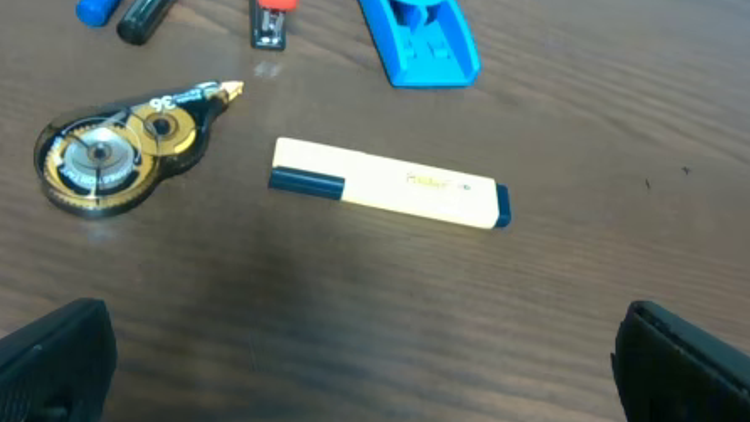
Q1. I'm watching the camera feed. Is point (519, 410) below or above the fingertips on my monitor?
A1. below

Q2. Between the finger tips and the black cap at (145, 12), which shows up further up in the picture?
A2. the black cap at (145, 12)

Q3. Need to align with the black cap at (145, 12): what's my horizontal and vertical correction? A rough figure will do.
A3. left by 11 centimetres / up by 1 centimetre

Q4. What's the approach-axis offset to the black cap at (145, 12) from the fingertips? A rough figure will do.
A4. about 21 centimetres

